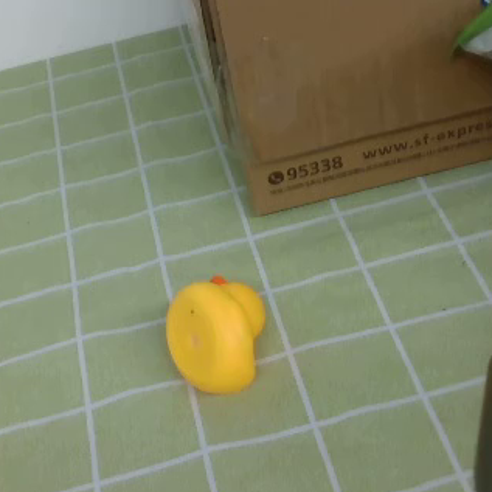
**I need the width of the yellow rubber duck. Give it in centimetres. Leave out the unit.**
4.2

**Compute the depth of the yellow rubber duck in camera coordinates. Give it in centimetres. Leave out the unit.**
40.7

